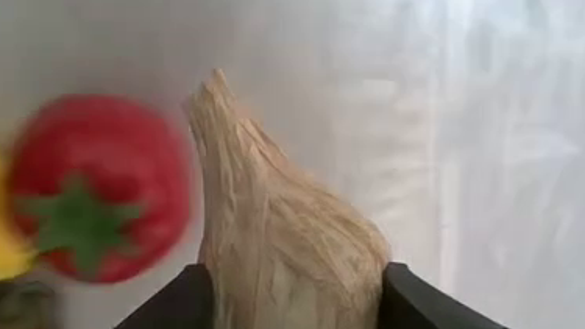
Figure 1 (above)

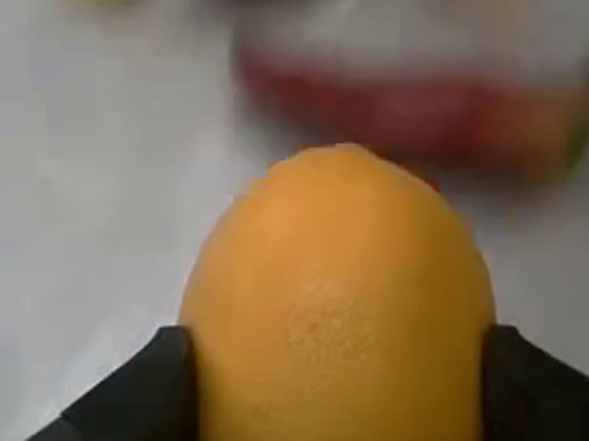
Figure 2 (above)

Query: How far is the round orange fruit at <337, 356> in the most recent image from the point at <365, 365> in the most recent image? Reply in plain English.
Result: Looks like 0.004 m.
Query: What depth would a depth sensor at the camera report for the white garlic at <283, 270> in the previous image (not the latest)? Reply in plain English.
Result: Maybe 0.096 m.
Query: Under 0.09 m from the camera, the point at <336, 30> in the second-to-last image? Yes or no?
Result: no
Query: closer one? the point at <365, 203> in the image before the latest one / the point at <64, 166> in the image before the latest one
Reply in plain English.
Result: The point at <64, 166> in the image before the latest one, by the look of it.
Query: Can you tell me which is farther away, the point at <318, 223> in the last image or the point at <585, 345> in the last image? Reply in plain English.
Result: Looks like the point at <585, 345> in the last image.
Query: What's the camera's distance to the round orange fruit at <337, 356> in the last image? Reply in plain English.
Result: The round orange fruit at <337, 356> in the last image sits about 0.087 m away.
